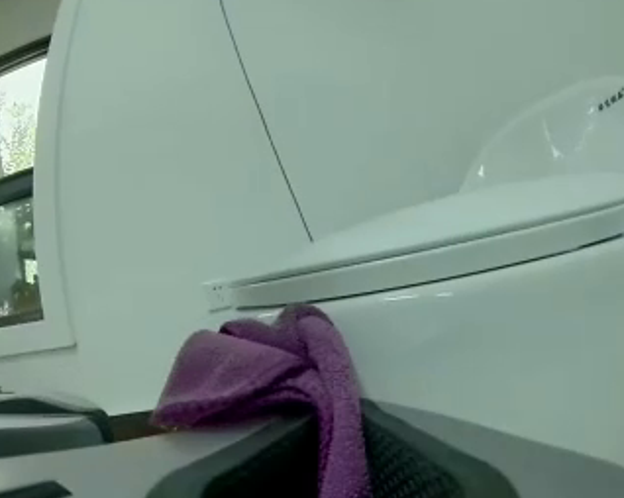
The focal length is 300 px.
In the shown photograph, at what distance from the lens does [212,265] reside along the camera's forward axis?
0.92m

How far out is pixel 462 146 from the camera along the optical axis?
102.0cm

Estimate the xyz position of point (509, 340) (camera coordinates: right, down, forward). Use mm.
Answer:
(88, 42, 113)

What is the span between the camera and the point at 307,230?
967 millimetres

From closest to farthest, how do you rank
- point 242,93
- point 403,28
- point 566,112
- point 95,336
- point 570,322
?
point 570,322 < point 566,112 < point 95,336 < point 242,93 < point 403,28

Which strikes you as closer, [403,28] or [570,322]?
[570,322]

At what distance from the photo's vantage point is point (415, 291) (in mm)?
123

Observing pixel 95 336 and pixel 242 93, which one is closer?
pixel 95 336

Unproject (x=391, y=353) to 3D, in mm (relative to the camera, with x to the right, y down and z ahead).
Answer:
(35, 47, 124)

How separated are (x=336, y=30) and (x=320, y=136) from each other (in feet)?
1.72

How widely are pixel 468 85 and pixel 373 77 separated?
0.37 meters

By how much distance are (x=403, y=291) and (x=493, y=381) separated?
0.196 feet

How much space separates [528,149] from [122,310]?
1126 mm

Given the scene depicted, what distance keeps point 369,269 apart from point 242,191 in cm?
87.1

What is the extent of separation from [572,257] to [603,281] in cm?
2.2

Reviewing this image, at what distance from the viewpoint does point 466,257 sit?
11.9 cm

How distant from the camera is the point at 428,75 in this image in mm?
1094

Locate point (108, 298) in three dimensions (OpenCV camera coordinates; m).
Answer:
(-0.655, 0.160, 0.857)

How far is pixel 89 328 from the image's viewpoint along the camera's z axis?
837mm

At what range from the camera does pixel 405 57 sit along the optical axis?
110.1 centimetres

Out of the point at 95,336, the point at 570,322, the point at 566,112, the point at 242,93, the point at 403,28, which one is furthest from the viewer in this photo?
the point at 403,28

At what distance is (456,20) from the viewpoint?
2.759 feet

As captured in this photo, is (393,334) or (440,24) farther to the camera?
(440,24)
